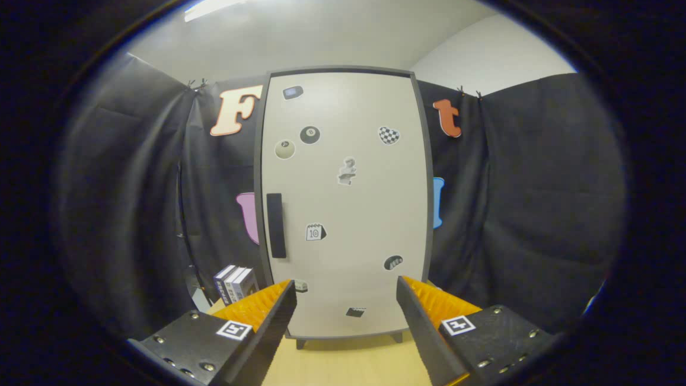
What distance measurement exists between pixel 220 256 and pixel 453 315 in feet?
3.396

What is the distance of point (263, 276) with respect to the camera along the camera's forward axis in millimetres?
833

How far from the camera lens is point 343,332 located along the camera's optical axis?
1.320 feet

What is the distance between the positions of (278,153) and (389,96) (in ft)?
0.952

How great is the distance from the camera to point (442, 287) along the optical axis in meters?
1.005

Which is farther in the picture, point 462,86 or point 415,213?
point 462,86

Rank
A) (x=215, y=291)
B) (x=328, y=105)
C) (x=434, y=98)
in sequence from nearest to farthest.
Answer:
(x=328, y=105) < (x=215, y=291) < (x=434, y=98)

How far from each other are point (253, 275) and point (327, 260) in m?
0.495

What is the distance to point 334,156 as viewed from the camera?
0.379 metres

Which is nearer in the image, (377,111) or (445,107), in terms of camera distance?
(377,111)

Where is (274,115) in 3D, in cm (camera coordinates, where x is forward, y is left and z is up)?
(37.3, 14.7, 19.3)

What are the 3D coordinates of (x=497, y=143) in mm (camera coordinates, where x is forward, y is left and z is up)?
(903, -968, 386)

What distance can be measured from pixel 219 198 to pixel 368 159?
0.775 meters

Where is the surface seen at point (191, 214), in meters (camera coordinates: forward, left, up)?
(0.750, 0.760, -0.108)

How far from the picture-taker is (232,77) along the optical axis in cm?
79.8

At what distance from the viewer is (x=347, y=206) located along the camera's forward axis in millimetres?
381

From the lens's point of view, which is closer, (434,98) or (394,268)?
(394,268)

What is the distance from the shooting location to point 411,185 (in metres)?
0.390

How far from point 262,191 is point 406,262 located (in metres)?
0.353

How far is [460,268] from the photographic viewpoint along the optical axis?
101.5cm

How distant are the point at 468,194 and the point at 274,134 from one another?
1068 millimetres

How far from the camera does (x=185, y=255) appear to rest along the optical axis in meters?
0.715

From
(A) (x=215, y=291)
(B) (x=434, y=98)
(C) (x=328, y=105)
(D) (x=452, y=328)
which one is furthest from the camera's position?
(B) (x=434, y=98)
